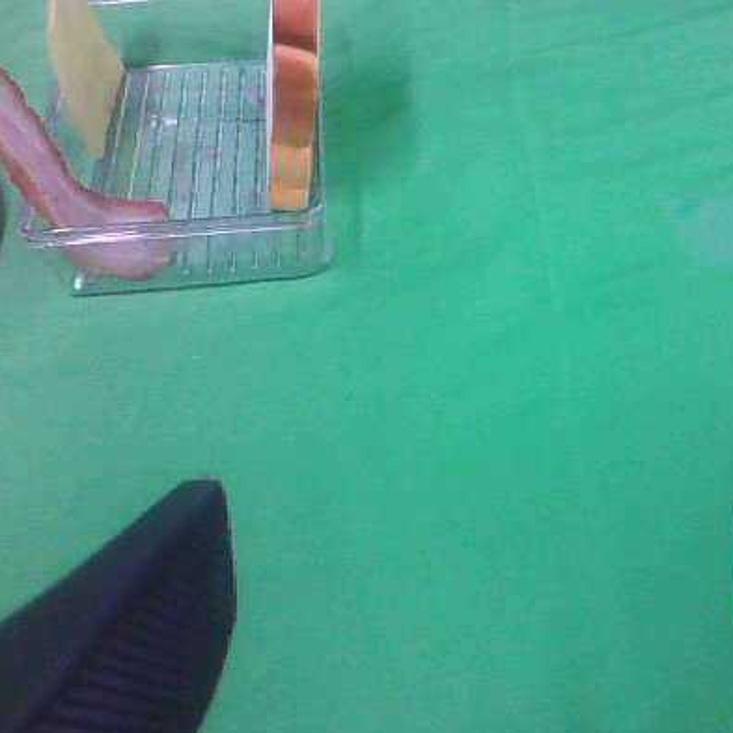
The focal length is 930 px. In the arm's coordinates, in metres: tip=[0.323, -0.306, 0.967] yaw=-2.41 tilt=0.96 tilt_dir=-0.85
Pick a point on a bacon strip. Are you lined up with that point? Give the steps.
Bacon strip: pixel (0, 112)
Spot straight below the gripper: below the image
Error right in the image ≈ -0.194 m
Error up in the image ≈ 0.248 m
Image right, in the arm's axes = (cos(yaw), sin(yaw)) = (cos(-2.41), sin(-2.41)) = (-0.744, -0.668)
Image up, in the arm's axes = (-sin(yaw), cos(yaw)) = (0.668, -0.744)
Move = error right · image right + error up · image up = -0.194 · (-0.744, -0.668) + 0.248 · (0.668, -0.744) = (0.310, -0.055) m
Target = tip + move = (0.323, -0.306) + (0.310, -0.055) = (0.633, -0.361) m
Distance to move = √(0.310² + (-0.055)²) = 0.315 m
Lined up (within 0.02 m)? 0.315 ≥ 0.02, so no
